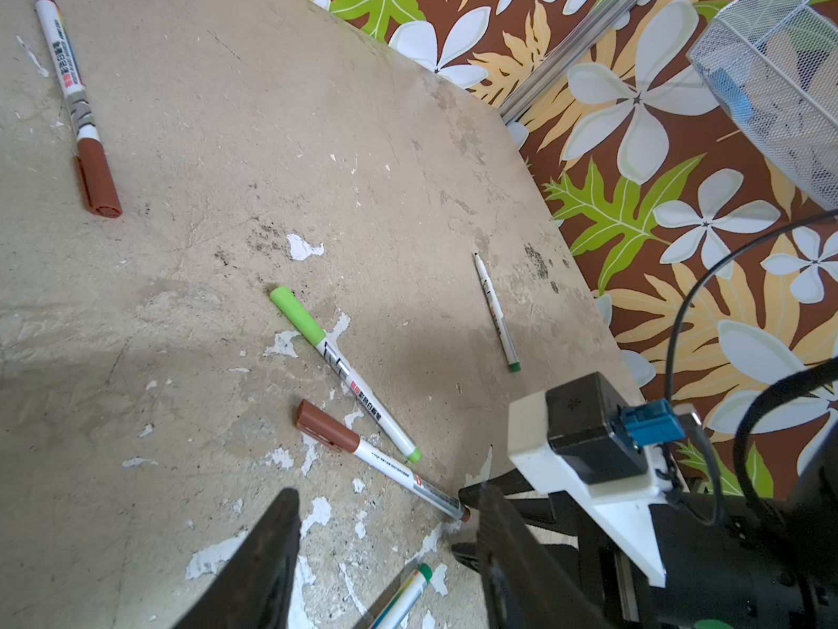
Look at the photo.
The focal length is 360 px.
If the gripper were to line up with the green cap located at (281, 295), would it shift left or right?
Left, as far as I can tell.

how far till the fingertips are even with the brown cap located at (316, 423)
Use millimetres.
94 millimetres or so.

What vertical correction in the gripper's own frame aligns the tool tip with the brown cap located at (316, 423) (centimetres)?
Shift 5.8 centimetres down.

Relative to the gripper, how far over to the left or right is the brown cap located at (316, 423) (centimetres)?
It comes to 4.0 centimetres left.

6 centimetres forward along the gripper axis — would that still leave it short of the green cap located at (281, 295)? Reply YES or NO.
YES

